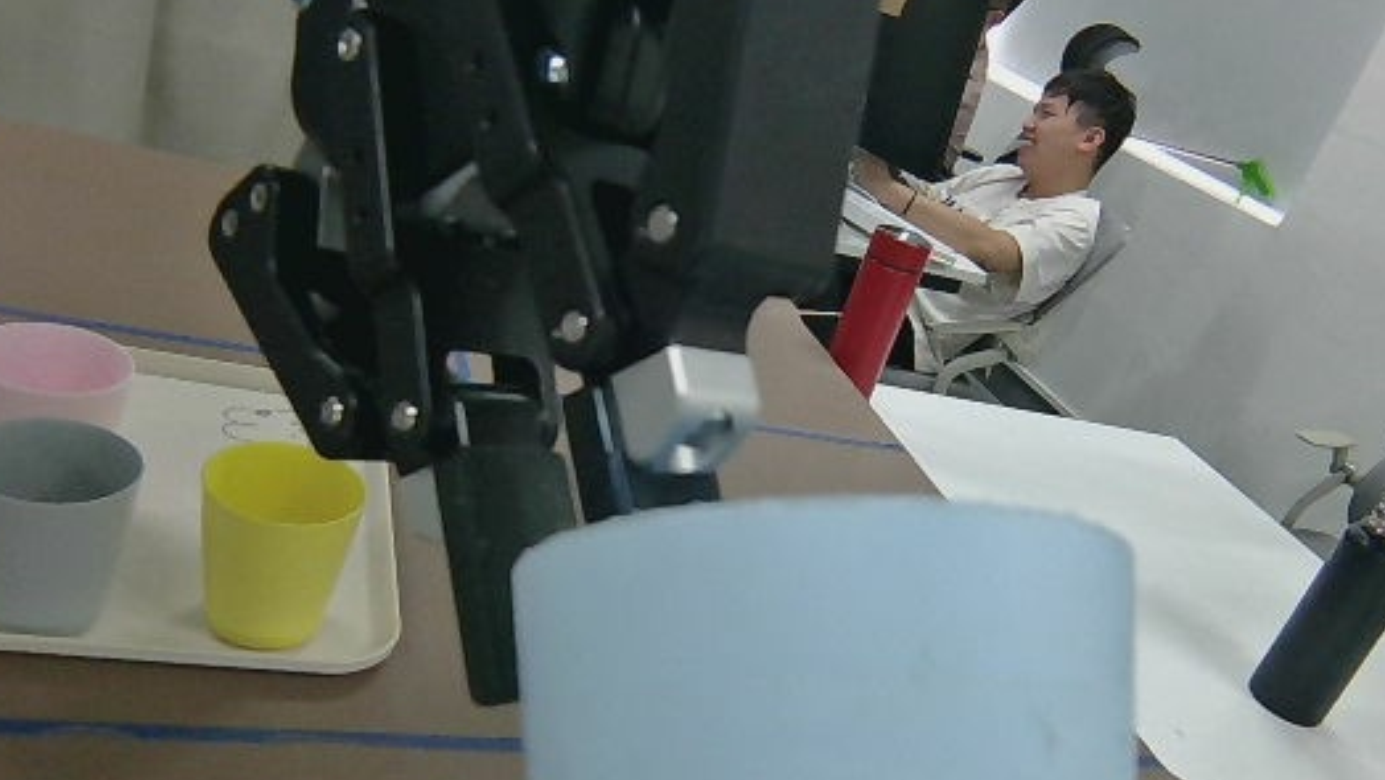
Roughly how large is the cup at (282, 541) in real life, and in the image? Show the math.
Real span ≈ 10.2 cm
Edge pixels: (282, 442), (282, 646)
Apparent span = 646 − 442 = 204 px
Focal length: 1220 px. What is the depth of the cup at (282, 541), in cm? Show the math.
Distance from the camera = focal length × real span ÷ apparent span = 1220 × 10.2 ÷ 204 = 61.0 cm
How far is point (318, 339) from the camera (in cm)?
21.6
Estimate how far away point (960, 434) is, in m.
1.462
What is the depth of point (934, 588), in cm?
10.4
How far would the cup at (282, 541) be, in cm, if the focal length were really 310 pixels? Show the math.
Distance from the camera = focal length × real span ÷ apparent span = 310 × 10.2 ÷ 204 = 15.5 cm
